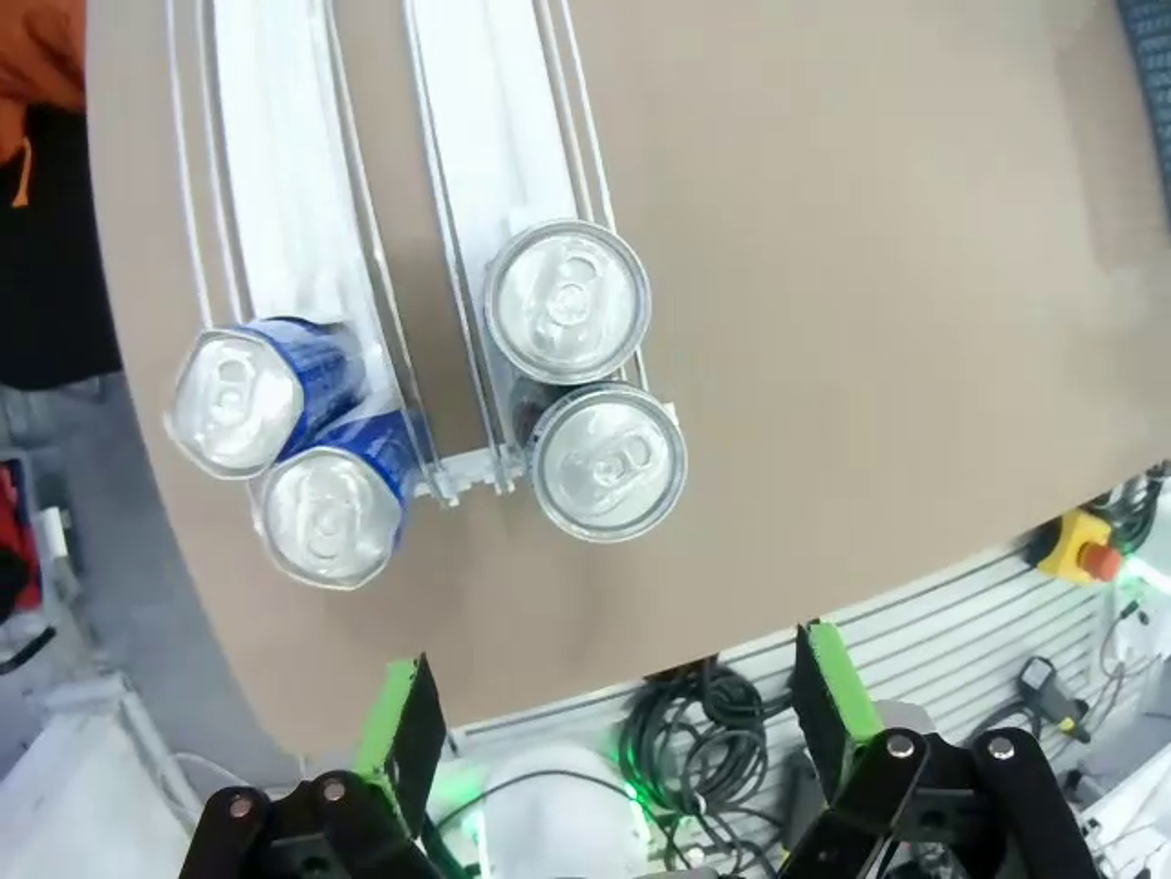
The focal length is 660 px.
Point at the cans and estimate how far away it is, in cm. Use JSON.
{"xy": [564, 303], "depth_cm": 20.7}
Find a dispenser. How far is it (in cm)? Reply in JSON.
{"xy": [489, 110], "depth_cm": 31.4}
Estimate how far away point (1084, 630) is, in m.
0.689
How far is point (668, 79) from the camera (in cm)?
32.9
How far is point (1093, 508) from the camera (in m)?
0.604
